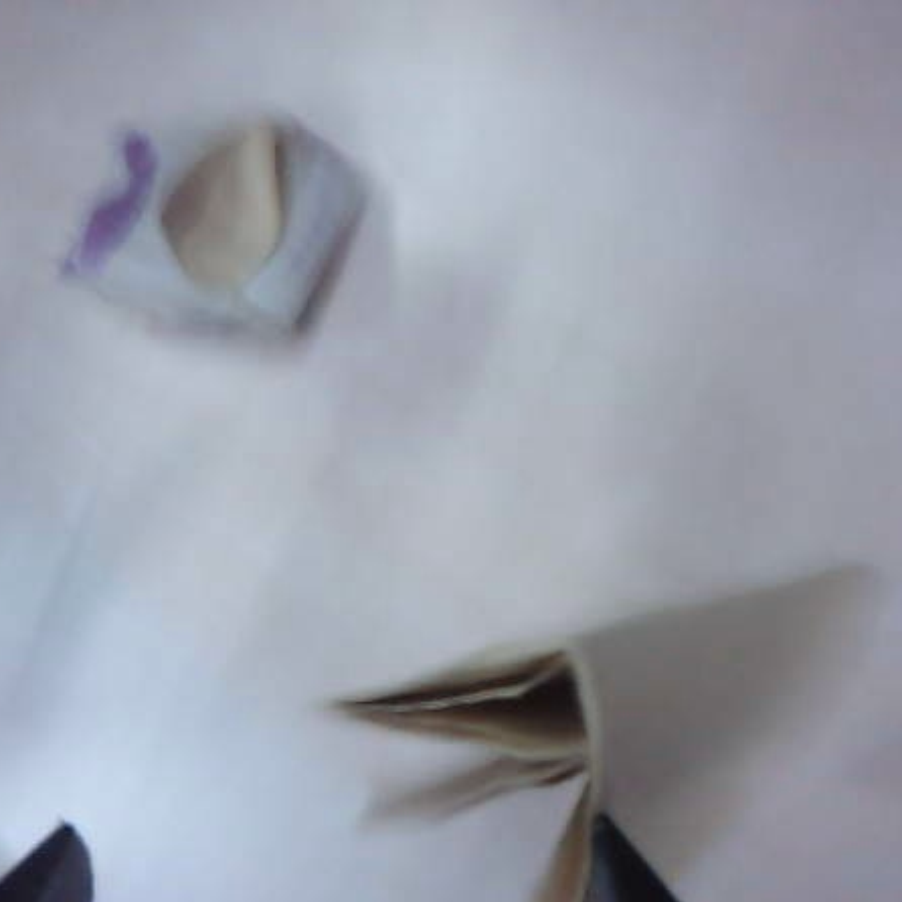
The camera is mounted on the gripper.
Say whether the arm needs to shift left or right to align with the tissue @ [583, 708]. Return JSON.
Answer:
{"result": "right"}
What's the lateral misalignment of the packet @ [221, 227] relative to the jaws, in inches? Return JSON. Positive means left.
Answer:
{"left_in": 2.0}
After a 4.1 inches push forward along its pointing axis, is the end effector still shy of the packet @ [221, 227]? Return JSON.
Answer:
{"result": true}
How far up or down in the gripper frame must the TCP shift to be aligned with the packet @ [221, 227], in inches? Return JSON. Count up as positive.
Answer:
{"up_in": 0.5}
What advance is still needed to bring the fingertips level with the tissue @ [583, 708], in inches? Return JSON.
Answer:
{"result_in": 2.9}
